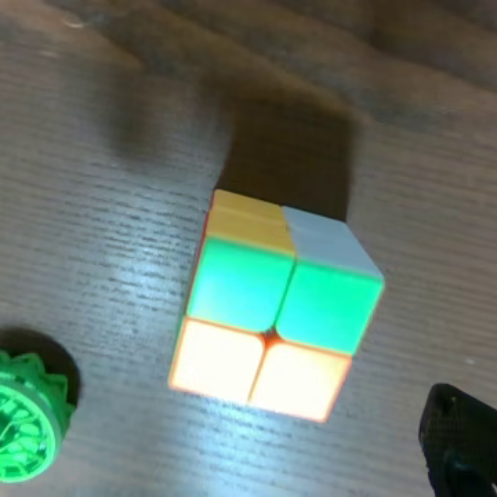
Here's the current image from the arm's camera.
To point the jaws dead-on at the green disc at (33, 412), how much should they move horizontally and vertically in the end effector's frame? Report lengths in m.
0.064 metres left / 0.061 metres down
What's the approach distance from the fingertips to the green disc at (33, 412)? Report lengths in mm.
56 millimetres
